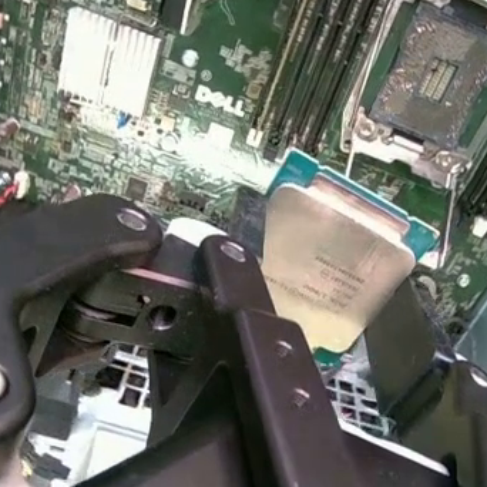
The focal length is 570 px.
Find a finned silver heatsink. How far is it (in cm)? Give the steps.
Position in the image: (110, 57)
Endpoints: (62, 48), (151, 75)
Apparent size = √((151 - 62)² + (75 - 48)²) = 93 px
True size ≈ 4.4 cm
Distance from the camera = focal length × true size / apparent size = 570 × 4.4 / 93 = 27.0 cm
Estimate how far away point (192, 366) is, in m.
0.097
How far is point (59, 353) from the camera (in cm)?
9.6
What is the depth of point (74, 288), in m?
0.088
